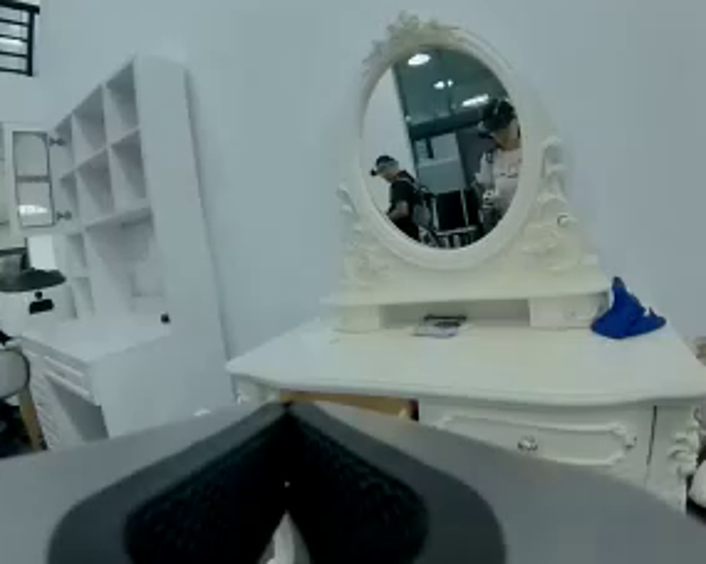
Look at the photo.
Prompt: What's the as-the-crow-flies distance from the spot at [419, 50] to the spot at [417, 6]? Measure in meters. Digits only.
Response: 0.14

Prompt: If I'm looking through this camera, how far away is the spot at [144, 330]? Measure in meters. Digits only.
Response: 1.39

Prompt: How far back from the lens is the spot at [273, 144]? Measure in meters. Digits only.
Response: 1.24

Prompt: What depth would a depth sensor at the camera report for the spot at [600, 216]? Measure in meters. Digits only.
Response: 0.84

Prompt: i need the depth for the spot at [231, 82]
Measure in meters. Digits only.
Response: 1.27

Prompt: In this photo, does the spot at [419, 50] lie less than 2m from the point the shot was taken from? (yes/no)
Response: Yes

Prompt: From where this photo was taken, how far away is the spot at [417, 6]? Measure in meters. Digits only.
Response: 0.90

